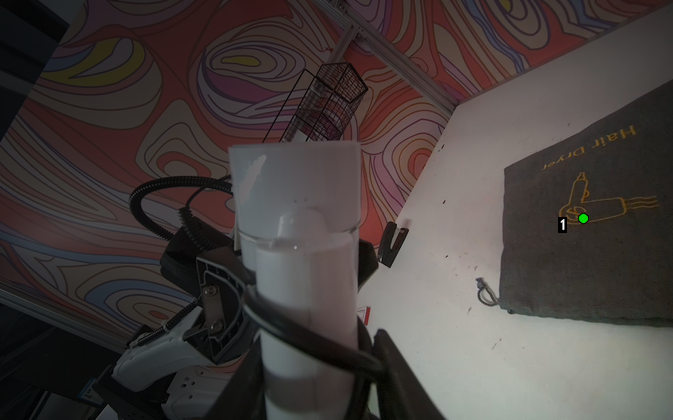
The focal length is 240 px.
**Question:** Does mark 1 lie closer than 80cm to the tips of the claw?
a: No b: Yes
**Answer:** b

